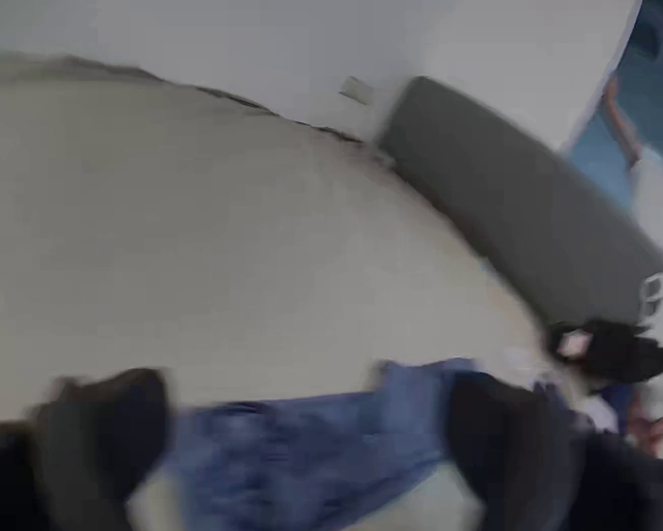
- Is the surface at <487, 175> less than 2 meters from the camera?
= yes
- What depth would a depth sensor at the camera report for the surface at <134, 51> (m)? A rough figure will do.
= 0.67
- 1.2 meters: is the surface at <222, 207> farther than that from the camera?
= no
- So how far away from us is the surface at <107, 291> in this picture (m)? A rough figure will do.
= 0.29
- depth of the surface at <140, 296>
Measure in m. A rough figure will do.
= 0.31
